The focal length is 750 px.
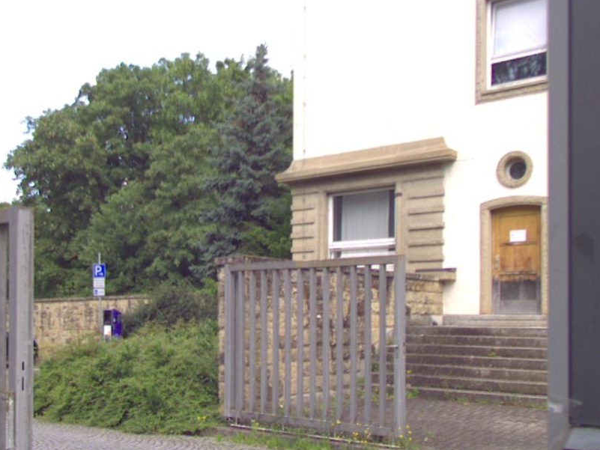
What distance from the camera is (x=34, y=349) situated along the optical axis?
15.2 feet

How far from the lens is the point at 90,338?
88.7ft

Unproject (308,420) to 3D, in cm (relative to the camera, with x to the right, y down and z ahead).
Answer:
(10, 243, 949)

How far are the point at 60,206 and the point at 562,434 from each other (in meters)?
45.5

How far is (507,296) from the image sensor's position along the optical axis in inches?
614

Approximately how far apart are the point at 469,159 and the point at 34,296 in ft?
41.6

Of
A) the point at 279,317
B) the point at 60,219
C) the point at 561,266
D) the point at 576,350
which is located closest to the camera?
the point at 279,317

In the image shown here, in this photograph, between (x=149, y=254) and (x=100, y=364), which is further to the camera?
(x=149, y=254)

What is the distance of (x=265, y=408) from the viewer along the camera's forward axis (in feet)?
32.2

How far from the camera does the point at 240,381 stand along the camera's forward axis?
10318 mm

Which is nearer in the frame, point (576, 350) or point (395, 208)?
point (576, 350)

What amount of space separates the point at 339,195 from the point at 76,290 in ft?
86.3

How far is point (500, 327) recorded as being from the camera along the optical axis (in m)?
13.6

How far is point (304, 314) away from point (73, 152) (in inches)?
1605

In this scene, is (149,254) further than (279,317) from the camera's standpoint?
Yes

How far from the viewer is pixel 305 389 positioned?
11.6 metres

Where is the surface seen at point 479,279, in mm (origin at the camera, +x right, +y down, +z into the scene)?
(3558, 1100, 15759)

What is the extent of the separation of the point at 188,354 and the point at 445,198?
7.02m

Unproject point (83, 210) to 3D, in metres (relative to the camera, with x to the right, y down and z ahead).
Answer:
(-14.17, -0.97, 47.68)

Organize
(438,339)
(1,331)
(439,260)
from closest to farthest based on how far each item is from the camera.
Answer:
(1,331) → (438,339) → (439,260)

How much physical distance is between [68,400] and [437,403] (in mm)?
5887

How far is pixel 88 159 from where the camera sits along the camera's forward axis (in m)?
52.9

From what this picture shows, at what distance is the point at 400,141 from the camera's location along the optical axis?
671 inches
